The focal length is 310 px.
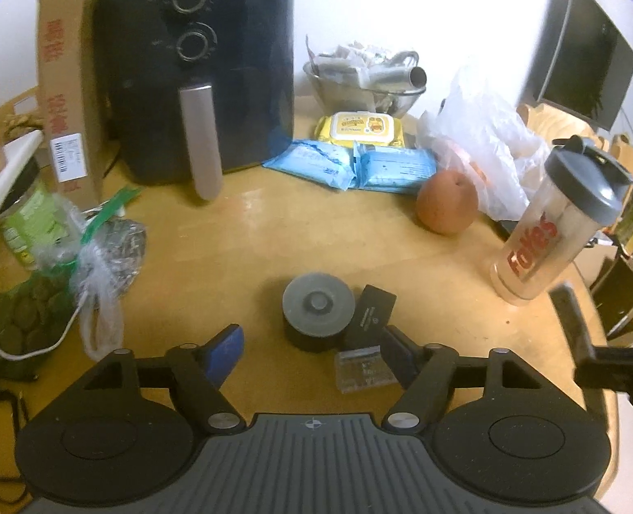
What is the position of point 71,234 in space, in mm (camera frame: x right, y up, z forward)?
(-287, 28, 269)

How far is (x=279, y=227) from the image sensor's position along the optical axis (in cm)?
34.3

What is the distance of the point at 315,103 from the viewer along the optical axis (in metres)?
0.57

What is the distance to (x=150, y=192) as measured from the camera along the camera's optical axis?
1.200 ft

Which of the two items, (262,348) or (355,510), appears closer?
(355,510)

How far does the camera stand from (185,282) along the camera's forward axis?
28.5 centimetres

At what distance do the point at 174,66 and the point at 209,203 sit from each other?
17.5 cm

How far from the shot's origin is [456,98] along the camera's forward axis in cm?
32.4

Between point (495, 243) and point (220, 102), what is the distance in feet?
1.28

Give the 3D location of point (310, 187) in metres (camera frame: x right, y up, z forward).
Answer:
(-0.008, 0.092, 0.393)

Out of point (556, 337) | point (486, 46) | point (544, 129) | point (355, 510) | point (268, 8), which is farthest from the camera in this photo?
point (486, 46)

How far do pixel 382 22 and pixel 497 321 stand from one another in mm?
677

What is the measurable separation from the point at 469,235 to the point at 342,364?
252 mm

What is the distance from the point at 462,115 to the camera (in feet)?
1.05

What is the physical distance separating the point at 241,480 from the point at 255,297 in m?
0.24

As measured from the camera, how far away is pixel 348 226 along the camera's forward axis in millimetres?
351

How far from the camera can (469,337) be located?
269mm

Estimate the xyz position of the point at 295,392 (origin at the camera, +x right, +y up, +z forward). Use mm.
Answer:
(-17, -110, 228)

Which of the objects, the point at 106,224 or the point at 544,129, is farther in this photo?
the point at 544,129

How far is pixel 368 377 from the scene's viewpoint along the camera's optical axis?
0.23 m

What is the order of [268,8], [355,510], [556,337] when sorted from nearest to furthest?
[355,510]
[268,8]
[556,337]

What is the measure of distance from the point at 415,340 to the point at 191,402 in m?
0.24

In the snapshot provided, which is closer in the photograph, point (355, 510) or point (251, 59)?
point (355, 510)
